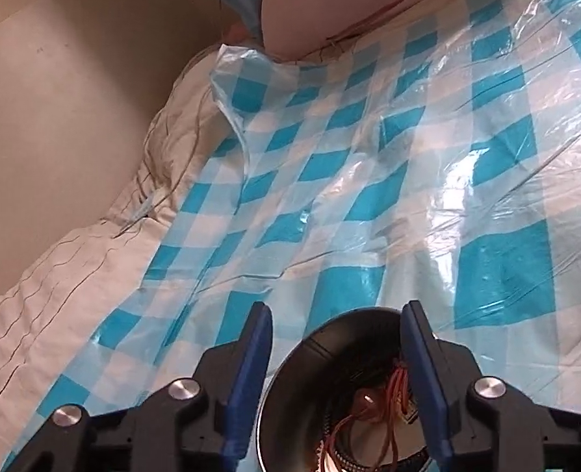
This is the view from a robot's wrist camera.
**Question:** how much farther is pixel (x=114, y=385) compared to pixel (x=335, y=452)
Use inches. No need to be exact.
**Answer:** 7 inches

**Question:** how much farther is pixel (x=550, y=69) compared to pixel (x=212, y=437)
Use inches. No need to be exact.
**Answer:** 7 inches

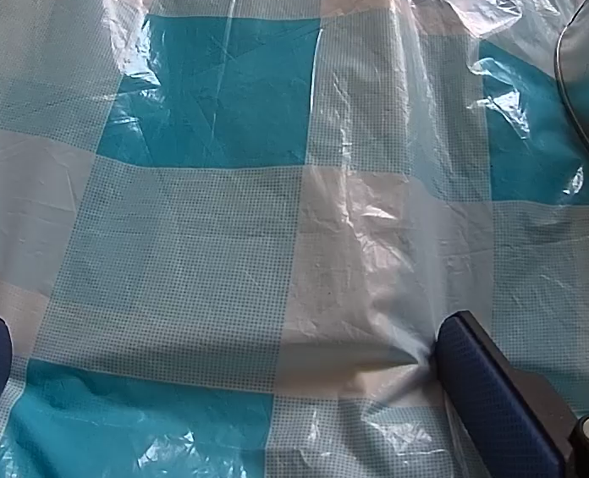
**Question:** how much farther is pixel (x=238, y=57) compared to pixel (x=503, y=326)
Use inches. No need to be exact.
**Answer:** 1 inch

